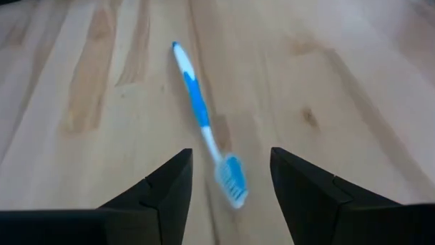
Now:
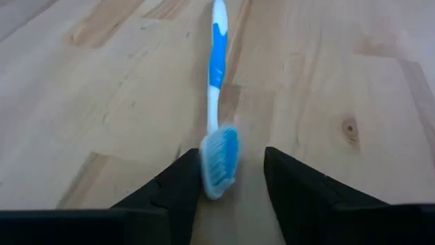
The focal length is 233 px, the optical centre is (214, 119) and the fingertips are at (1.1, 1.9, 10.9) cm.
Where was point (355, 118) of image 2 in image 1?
[309, 107]
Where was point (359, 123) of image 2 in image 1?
[314, 111]
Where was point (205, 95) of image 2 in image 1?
[201, 136]
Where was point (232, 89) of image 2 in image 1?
[218, 119]
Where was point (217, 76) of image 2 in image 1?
[203, 115]
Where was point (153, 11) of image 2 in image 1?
[122, 77]
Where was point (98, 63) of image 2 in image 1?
[105, 141]
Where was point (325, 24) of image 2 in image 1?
[260, 40]
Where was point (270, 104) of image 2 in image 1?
[251, 121]
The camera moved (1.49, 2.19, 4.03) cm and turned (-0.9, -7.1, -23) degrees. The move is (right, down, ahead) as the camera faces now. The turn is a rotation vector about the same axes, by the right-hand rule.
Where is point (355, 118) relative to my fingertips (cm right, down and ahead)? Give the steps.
Match in image 1: (309, 107)
Lens distortion: small
With the camera's turn undone = (309, 107) rotated by (0.9, 7.1, 23) degrees = (341, 149)
Disparity in y = 149 - 118 = 31 px
Pixels from centre = 149 - 119 = 30 px
Depth = (focal length × move down - pixels from centre × move ahead) / disparity = (233 × 2.19 - 30 × 4.03) / 31 = (510.27 - 120.9) / 31 = 389.37 / 31 = 12.6 cm
Right of the camera = (x - centre x) × depth / focal length = (355 - 214) × 12.6 / 233 = 7.6 cm
Down from the camera = (y - centre y) × depth / focal length = (118 - 119) × 12.6 / 233 = -0.1 cm
Offset = (right, down, depth) - fingertips = (7.6, -0.1, 12.6) - (1.1, 1.9, 10.9) = (6.5, -2.0, 1.7) cm
Between the fingers? no
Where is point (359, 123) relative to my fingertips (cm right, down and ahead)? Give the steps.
Match in image 1: (314, 111)
Lens distortion: small
With the camera's turn undone = (314, 111) rotated by (0.9, 7.1, 23) degrees = (345, 155)
Disparity in y = 155 - 123 = 32 px
Pixels from centre = 155 - 119 = 36 px
Depth = (focal length × move down - pixels from centre × move ahead) / disparity = (233 × 2.19 - 36 × 4.03) / 32 = (510.27 - 145.08) / 32 = 365.19 / 32 = 11.4 cm
Right of the camera = (x - centre x) × depth / focal length = (359 - 214) × 11.4 / 233 = 7.1 cm
Down from the camera = (y - centre y) × depth / focal length = (123 - 119) × 11.4 / 233 = 0.2 cm
Offset = (right, down, depth) - fingertips = (7.1, 0.2, 11.4) - (1.1, 1.9, 10.9) = (6.0, -1.7, 0.5) cm
Between the fingers? no
